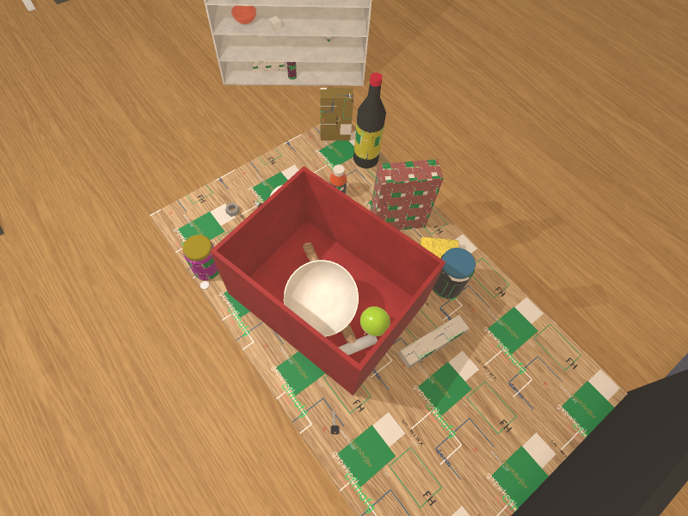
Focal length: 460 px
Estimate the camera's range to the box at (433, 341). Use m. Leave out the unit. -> 1.09
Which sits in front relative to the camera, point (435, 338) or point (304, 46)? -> point (435, 338)
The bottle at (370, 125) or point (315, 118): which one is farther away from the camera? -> point (315, 118)
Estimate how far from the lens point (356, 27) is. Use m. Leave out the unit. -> 2.56
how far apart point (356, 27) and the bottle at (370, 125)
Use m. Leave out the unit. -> 1.63
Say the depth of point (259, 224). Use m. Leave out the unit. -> 1.06
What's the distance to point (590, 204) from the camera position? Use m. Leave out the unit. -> 2.47
